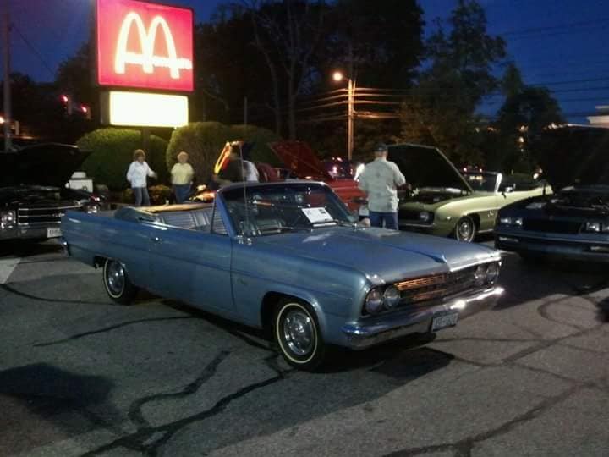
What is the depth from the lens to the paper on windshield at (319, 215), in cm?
617.6
